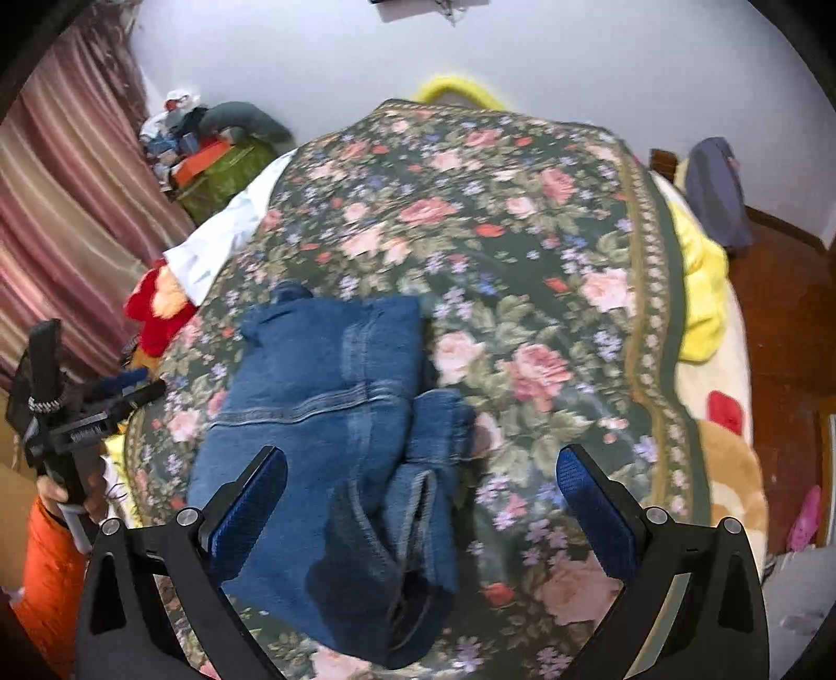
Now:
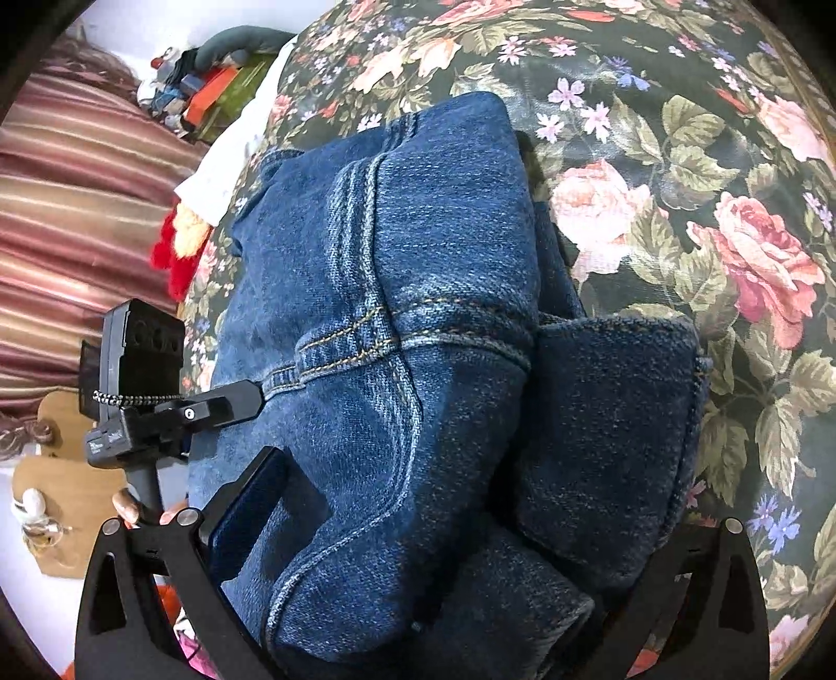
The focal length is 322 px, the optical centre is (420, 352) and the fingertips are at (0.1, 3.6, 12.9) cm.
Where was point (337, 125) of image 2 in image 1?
[326, 272]
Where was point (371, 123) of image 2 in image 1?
[350, 283]
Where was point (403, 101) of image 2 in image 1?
[372, 277]
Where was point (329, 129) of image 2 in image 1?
[319, 272]
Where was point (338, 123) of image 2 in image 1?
[326, 271]
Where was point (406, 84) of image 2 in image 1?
[376, 265]
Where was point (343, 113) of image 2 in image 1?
[331, 265]
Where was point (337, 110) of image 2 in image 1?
[328, 261]
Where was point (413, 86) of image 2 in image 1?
[380, 268]
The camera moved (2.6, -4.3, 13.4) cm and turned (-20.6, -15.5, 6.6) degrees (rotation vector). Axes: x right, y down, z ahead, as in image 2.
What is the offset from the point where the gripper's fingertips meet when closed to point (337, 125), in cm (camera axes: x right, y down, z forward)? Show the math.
Match in image 1: (326, 272)
Lens distortion: too large to triangulate
Depth by eye ≈ 18.3 cm
Right of the camera ≈ -5.9 cm
Down from the camera ≈ -16.3 cm
Offset = (right, down, depth) - fingertips = (-5.9, -16.3, 18.3) - (0.1, 3.6, 12.9) = (-6.0, -19.9, 5.4) cm
Would the fingertips close on that exact spot? no
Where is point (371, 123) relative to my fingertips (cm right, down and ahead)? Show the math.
Match in image 1: (350, 283)
Lens distortion: too large to triangulate
Depth by eye ≈ 15.3 cm
Right of the camera ≈ -2.9 cm
Down from the camera ≈ -13.5 cm
Offset = (right, down, depth) - fingertips = (-2.9, -13.5, 15.3) - (0.1, 3.6, 12.9) = (-3.0, -17.1, 2.4) cm
Would the fingertips close on that exact spot? no
